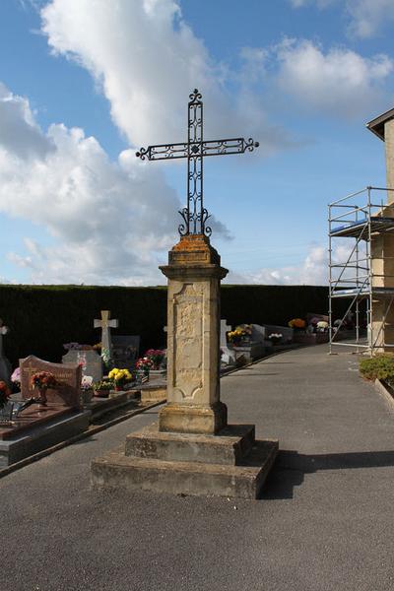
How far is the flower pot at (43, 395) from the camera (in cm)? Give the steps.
Opposite edges: (43, 386), (43, 406)
Actual span ≈ 33.2 cm
Span in pixels = 406 − 386 = 20 px
Focal length ≈ 500 px
Depth = focal length × actual span ÷ span in pixels = 500 × 33.2 ÷ 20 = 830.0 cm
